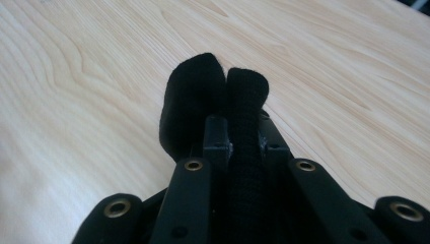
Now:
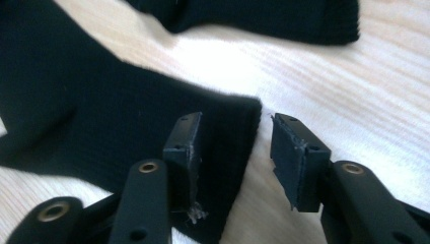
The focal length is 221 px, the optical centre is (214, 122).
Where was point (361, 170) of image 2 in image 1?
on the gripper
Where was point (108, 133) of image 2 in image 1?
out of view
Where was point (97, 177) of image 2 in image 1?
out of view
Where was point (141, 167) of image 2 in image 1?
on the gripper
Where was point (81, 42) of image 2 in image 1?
out of view
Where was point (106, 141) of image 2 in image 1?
out of view
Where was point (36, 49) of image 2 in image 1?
out of view
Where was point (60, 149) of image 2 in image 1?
out of view
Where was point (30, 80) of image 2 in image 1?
out of view
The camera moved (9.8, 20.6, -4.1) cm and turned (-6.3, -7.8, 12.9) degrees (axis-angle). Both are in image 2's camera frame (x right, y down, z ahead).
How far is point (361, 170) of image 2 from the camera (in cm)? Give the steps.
In image 1: it moves with the camera, so can't triangulate
Depth: about 6.8 cm
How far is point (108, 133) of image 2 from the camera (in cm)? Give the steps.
In image 1: out of view, so can't triangulate
Depth: about 11.7 cm
